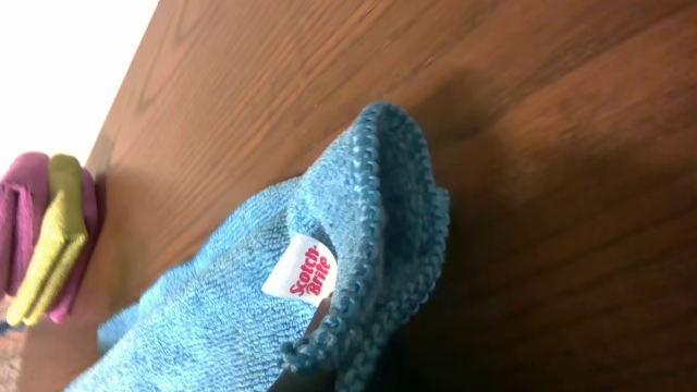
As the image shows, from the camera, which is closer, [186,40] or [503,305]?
[503,305]

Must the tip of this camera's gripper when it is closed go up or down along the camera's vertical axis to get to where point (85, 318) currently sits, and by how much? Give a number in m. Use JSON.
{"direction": "down", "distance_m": 0.090}

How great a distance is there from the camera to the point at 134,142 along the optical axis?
32.3 cm

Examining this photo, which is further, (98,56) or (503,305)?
(98,56)

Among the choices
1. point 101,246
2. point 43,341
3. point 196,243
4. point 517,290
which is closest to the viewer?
point 517,290

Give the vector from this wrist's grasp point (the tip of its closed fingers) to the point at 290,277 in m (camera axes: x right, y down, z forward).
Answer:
(-0.017, -0.009, 0.017)

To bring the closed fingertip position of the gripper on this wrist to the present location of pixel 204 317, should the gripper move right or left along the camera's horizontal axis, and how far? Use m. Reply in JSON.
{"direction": "left", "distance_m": 0.055}

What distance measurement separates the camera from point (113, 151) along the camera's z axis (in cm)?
38.7

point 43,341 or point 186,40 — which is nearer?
point 186,40

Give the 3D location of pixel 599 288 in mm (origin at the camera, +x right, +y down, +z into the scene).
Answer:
(45, 17, 62)

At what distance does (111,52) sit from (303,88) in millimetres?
411

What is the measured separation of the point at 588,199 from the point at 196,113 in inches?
8.33

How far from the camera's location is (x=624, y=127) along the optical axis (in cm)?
6.3

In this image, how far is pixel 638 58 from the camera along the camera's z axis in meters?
0.063

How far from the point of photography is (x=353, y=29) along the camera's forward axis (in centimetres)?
12.2

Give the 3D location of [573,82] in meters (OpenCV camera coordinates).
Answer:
(0.046, -0.023, 0.070)

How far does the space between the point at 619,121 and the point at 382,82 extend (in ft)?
0.205

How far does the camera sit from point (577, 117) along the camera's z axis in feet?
0.226

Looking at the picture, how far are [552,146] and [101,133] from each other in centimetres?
54.8

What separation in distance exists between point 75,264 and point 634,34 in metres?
0.474

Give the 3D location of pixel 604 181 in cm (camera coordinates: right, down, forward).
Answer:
(4.8, -0.2, 6.4)

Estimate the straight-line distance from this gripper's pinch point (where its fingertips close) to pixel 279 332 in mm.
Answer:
32

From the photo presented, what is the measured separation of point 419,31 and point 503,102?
0.036 metres

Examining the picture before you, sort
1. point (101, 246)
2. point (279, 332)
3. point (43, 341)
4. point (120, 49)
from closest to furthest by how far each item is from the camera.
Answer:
point (279, 332) < point (101, 246) < point (120, 49) < point (43, 341)

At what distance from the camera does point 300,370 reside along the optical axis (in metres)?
0.061

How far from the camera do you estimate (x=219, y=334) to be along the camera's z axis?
132 millimetres

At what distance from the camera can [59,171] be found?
1.274 feet
